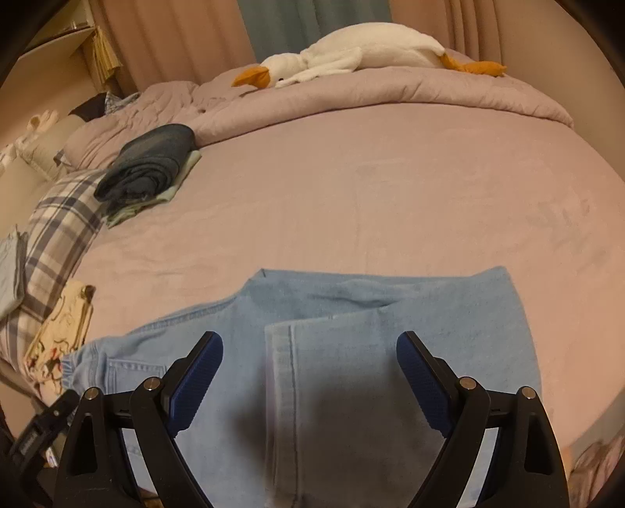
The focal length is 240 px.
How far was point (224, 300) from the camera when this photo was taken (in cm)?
21.4

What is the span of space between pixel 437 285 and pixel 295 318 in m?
0.112

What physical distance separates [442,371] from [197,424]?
186 mm

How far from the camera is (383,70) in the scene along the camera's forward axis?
1.508 ft

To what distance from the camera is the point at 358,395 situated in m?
0.145

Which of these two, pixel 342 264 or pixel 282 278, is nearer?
pixel 282 278

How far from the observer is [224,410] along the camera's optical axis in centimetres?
15.8

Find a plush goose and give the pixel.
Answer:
(352, 51)

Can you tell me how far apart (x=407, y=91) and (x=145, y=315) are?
0.664m

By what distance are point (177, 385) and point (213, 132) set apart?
60.3 centimetres

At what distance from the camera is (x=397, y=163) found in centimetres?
30.2

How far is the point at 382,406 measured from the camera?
0.138 m

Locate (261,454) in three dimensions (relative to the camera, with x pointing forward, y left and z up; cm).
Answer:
(13.3, 3.7, -13.5)

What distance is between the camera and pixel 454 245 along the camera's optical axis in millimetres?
205

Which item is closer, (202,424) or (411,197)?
(202,424)

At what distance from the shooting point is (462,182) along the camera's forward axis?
254 mm

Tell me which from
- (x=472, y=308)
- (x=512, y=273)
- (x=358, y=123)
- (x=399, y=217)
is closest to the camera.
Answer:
(x=472, y=308)

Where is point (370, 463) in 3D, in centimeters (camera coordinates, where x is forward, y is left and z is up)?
(11.7, -3.9, -12.9)
